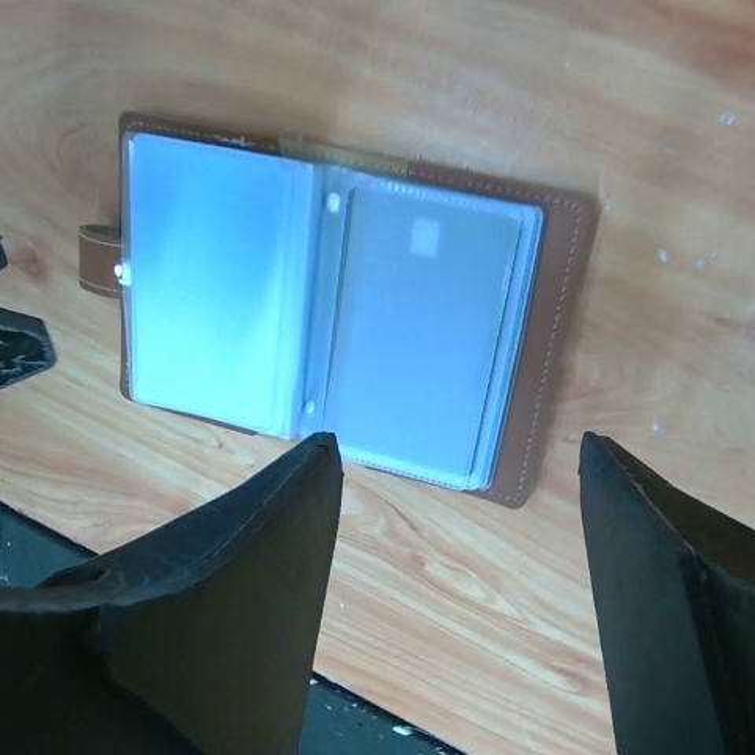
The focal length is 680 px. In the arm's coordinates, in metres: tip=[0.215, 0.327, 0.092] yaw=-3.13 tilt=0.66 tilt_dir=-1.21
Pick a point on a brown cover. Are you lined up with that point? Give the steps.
Brown cover: at (570, 208)
Going straight down, the gripper lands at: (496, 377)
Error right in the picture ~ 0.021 m
Error up in the picture ~ 0.051 m
Picture right, in the arm's axes = (cos(yaw), sin(yaw)) = (cos(-3.13), sin(-3.13)) = (-1.000, -0.012)
Picture up, in the arm's axes = (-sin(yaw), cos(yaw)) = (0.012, -1.000)
Move = error right * picture right + error up * picture up = 0.021 * (-1.000, -0.012) + 0.051 * (0.012, -1.000) = (-0.020, -0.051) m
Goal = tip + move = (0.215, 0.327) + (-0.020, -0.051) = (0.195, 0.276) m
Length of the move = sqrt((-0.020)**2 + (-0.051)**2) = 0.055 m
Lined up (within 0.02 m)? 0.055 >= 0.02, so no
